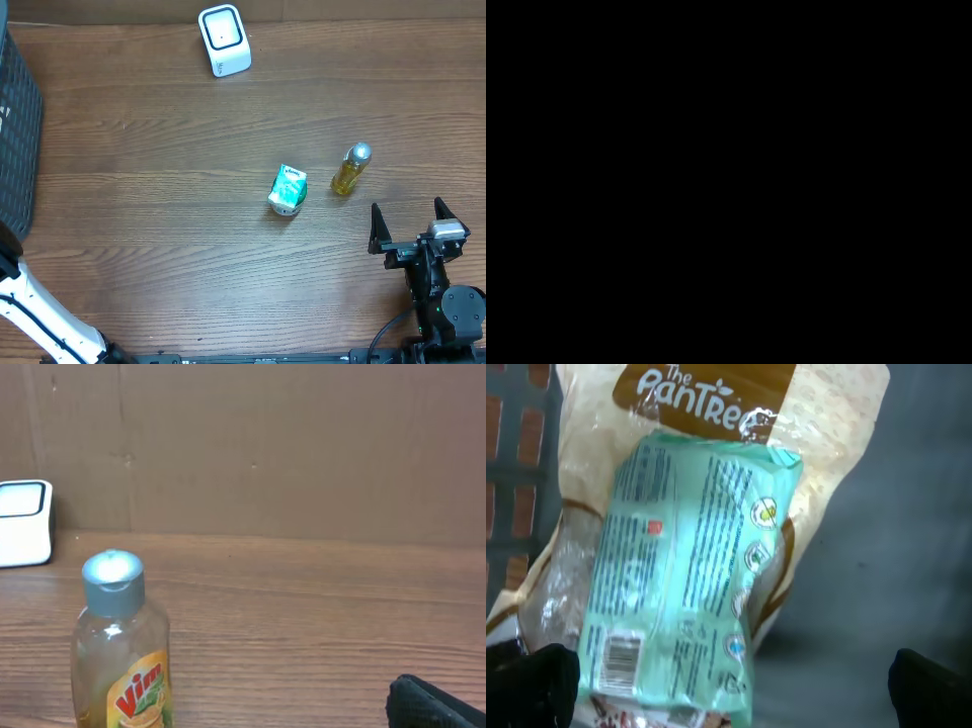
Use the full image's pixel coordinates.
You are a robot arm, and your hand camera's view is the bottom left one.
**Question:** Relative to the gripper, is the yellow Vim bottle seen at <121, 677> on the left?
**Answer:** yes

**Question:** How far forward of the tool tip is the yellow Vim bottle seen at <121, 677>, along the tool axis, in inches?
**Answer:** 3.4

